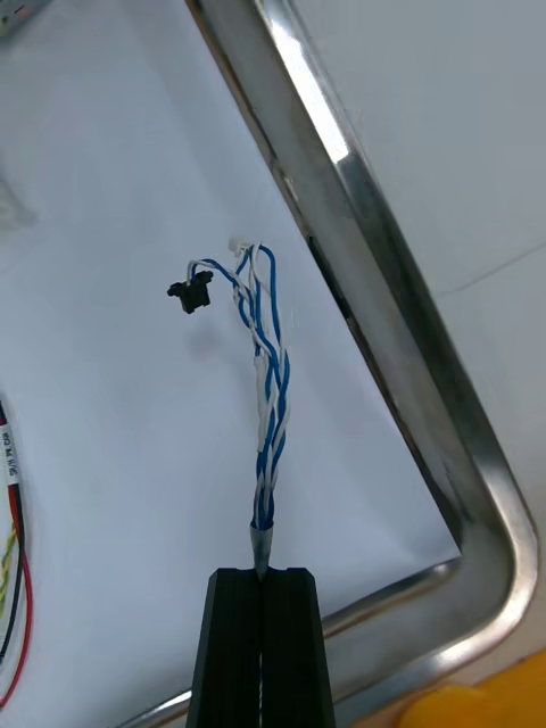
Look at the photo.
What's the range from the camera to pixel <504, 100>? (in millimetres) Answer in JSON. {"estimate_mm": 177}
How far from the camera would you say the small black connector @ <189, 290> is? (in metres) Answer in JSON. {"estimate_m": 0.171}
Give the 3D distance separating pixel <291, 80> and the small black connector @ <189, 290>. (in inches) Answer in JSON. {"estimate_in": 3.1}
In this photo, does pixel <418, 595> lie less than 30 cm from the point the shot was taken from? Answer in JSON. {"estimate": true}
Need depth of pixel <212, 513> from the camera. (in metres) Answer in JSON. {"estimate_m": 0.181}
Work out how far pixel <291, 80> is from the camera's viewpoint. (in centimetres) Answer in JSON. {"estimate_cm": 14.4}
